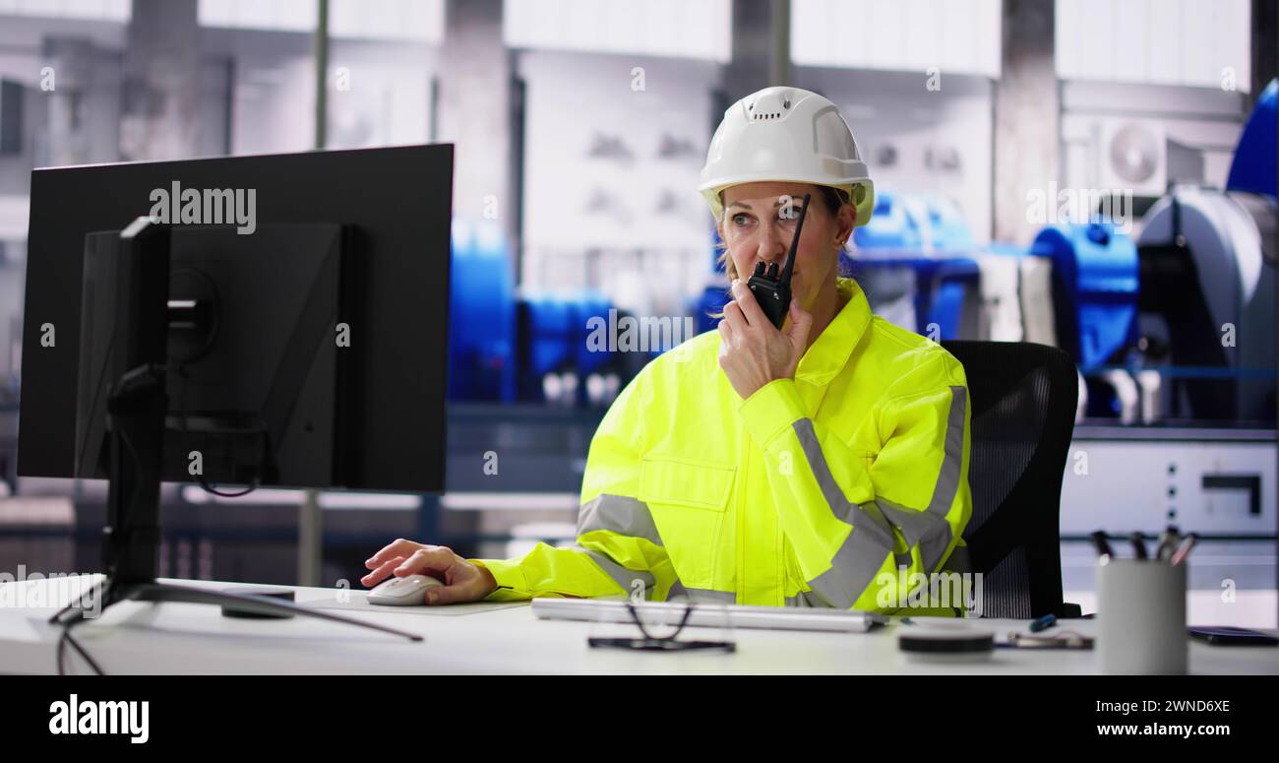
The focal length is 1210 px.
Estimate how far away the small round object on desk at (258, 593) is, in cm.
170.4
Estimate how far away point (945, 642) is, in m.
1.274
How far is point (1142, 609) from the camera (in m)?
1.175
